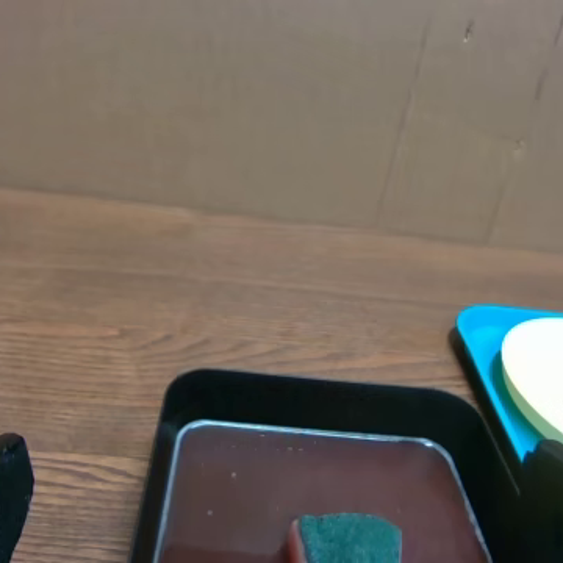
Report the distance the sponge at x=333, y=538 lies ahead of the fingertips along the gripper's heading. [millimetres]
About 86 millimetres along the axis.
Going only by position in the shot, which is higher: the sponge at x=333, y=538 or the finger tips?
In the shot, the finger tips appear higher than the sponge at x=333, y=538.
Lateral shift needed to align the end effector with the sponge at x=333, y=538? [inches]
For the sponge at x=333, y=538: 1.0 inches to the right.
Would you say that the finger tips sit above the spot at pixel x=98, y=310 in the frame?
No.
